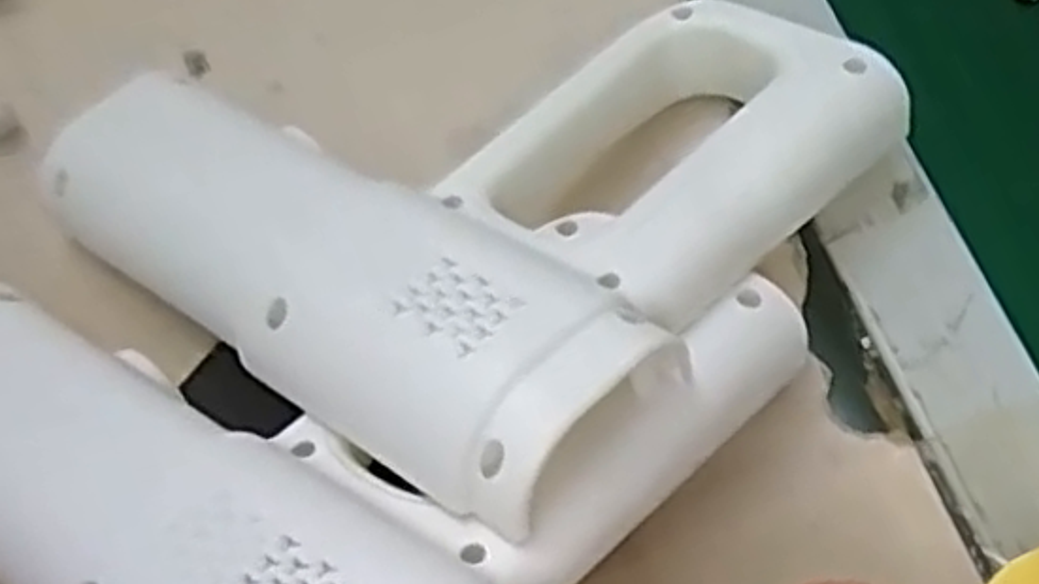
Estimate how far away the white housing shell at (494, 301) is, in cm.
36.4
